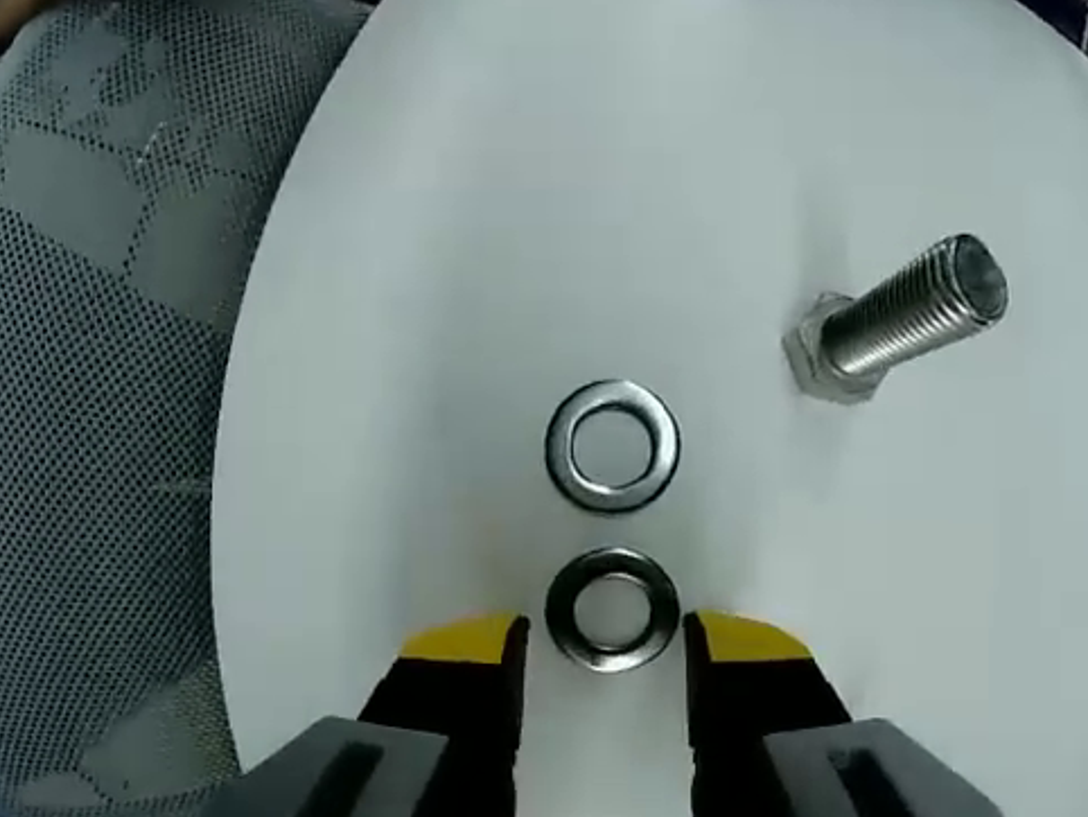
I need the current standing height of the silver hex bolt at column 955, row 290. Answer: It stands 2.6 in high.
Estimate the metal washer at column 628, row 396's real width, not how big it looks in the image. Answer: That'd be about 1.4 in.
